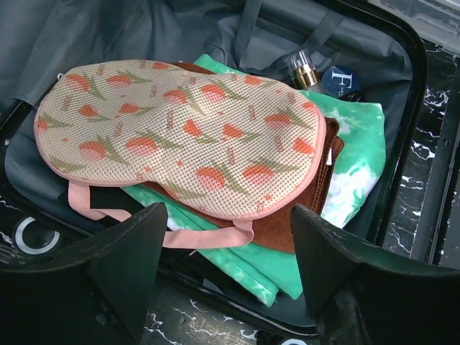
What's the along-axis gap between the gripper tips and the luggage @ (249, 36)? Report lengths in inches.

13.8 inches

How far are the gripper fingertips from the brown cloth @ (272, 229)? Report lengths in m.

0.147 metres

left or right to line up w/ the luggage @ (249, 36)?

Right

